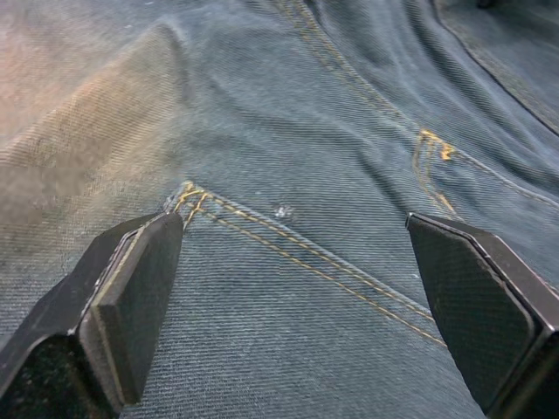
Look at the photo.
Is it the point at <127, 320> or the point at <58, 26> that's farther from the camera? The point at <58, 26>
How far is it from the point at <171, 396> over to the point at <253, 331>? ~32 millimeters
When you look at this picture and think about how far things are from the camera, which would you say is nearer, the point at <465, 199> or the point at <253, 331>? The point at <253, 331>
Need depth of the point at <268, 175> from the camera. ~140 millimeters
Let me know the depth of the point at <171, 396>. ~105 millimeters
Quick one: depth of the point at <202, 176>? ~134 millimeters
